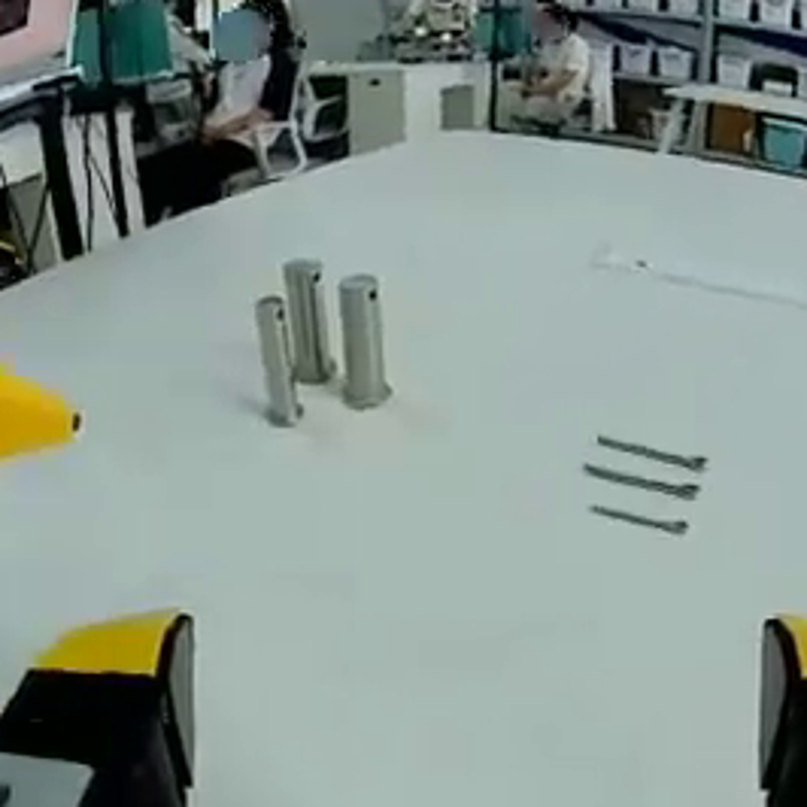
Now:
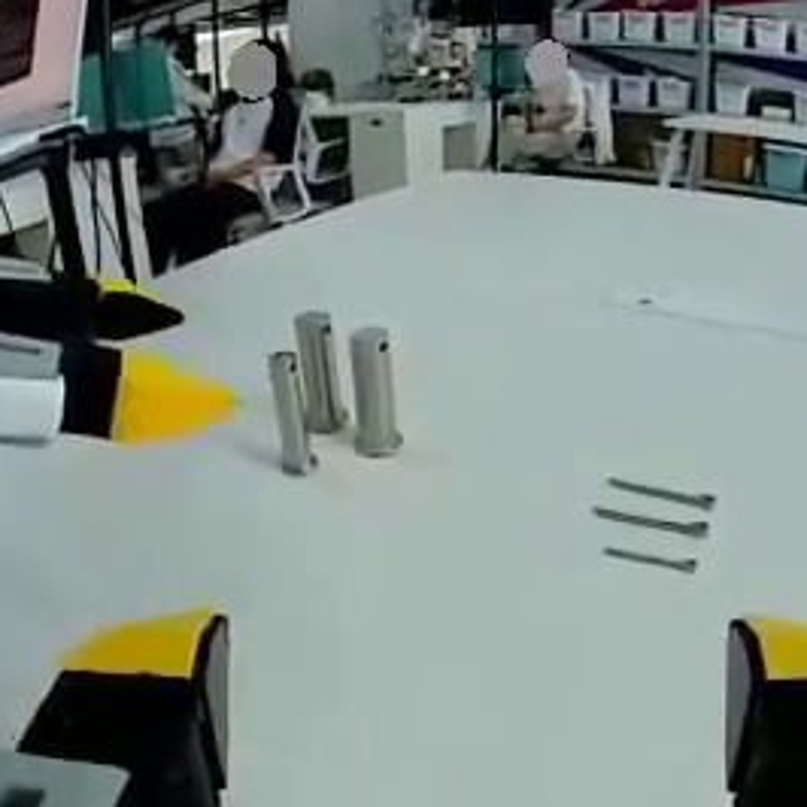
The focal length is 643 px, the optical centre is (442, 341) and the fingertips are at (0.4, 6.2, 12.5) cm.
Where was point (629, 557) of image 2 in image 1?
[617, 516]
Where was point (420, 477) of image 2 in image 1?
[408, 430]
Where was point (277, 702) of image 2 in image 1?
[265, 665]
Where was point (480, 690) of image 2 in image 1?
[466, 650]
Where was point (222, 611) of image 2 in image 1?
[188, 608]
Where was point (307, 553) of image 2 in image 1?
[294, 507]
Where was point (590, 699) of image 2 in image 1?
[577, 661]
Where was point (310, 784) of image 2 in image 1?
[297, 751]
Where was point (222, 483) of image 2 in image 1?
[208, 434]
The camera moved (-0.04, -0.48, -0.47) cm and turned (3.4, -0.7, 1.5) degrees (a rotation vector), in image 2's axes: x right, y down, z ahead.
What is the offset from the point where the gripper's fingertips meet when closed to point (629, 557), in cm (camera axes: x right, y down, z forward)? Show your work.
Same point in image 1: (617, 516)
Lens distortion: too large to triangulate
Estimated depth ≈ 24.8 cm
Right of the camera ≈ 7.8 cm
Down from the camera ≈ 8.9 cm
From the fingertips = (right, down, depth) - fingertips = (7.8, 8.9, 24.8) - (0.4, 6.2, 12.5) = (7.4, 2.7, 12.3) cm
If I closed now, would that point be between the fingertips? no
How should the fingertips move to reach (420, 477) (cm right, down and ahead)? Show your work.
Same point in image 1: (408, 430)
Lens distortion: small
With the camera's turn undone = (408, 430) rotated by (-3.4, 0.7, -1.5) degrees = (418, 470)
Shift in y = 470 - 477 = -7 px, too small to triangulate
Estimated depth ≈ 30.8 cm
Right of the camera ≈ -1.1 cm
Down from the camera ≈ 6.7 cm
From the fingertips = (right, down, depth) - fingertips = (-1.1, 6.7, 30.8) - (0.4, 6.2, 12.5) = (-1.5, 0.5, 18.3) cm
If I closed now, would that point be between the fingertips? no
